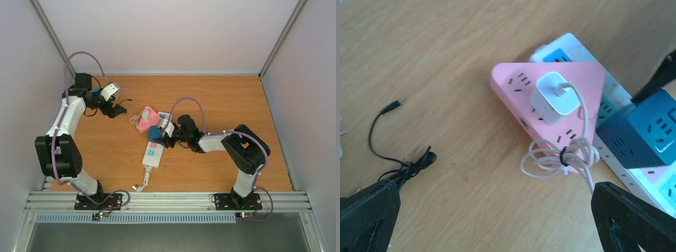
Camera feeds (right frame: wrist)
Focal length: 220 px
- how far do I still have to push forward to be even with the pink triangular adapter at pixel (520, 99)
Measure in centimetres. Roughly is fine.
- 16 centimetres
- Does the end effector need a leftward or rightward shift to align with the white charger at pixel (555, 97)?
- Right
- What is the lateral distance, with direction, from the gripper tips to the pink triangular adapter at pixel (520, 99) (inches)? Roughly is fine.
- 1 inch right
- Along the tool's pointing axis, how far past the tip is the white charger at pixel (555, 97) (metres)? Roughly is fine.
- 0.12 metres
